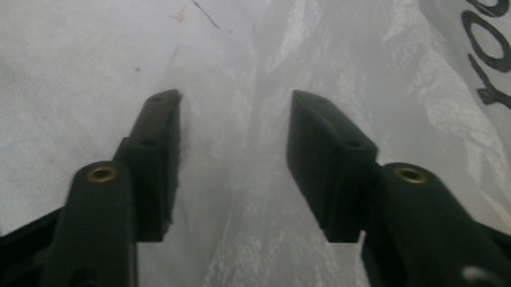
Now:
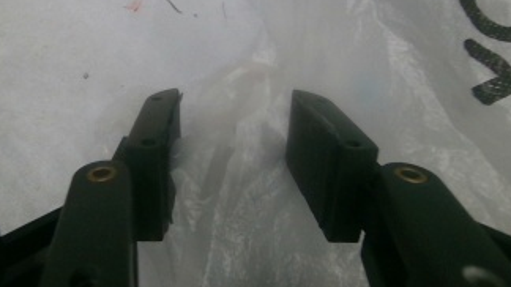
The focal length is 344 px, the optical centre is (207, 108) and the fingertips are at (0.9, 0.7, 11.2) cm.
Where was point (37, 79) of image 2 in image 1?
[95, 66]
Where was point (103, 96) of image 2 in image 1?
[152, 88]
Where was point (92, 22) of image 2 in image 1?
[143, 26]
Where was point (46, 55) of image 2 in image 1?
[103, 48]
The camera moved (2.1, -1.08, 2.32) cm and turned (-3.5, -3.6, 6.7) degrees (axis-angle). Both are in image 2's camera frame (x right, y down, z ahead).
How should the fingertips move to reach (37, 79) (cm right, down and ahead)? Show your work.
Match in image 1: (95, 66)
Lens distortion: small
Without the rotation = (95, 66) rotated by (3.5, 3.6, -6.7) degrees = (112, 58)
Parallax in x = 112 - 37 = 75 px
Pixels from centre = 112 - 207 = -95 px
Depth = (focal length * move right - pixels from centre * move ahead) / parallax = (344 * 2.1 - (-95) * 2.32) / 75 = (722.4 - (-220.4)) / 75 = 942.8 / 75 = 12.6 cm
Right of the camera = (x - centre x) * depth / focal length = (37 - 207) * 12.6 / 344 = -6.2 cm
Down from the camera = (y - centre y) * depth / focal length = (79 - 108) * 12.6 / 344 = -1.1 cm
Offset = (right, down, depth) - fingertips = (-6.2, -1.1, 12.6) - (0.9, 0.7, 11.2) = (-7.1, -1.8, 1.4) cm
If I closed now, would that point be between the fingertips? no
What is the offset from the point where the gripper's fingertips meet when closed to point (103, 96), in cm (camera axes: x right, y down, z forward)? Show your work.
Match in image 1: (152, 88)
Lens distortion: small
Without the rotation = (152, 88) rotated by (3.5, 3.6, -6.7) degrees = (171, 72)
Parallax in x = 171 - 103 = 68 px
Pixels from centre = 171 - 207 = -36 px
Depth = (focal length * move right - pixels from centre * move ahead) / parallax = (344 * 2.1 - (-36) * 2.32) / 68 = (722.4 - (-83.52)) / 68 = 805.92 / 68 = 11.9 cm
Right of the camera = (x - centre x) * depth / focal length = (103 - 207) * 11.9 / 344 = -3.6 cm
Down from the camera = (y - centre y) * depth / focal length = (96 - 108) * 11.9 / 344 = -0.4 cm
Offset = (right, down, depth) - fingertips = (-3.6, -0.4, 11.9) - (0.9, 0.7, 11.2) = (-4.5, -1.1, 0.7) cm
If I closed now, would that point be between the fingertips? maybe
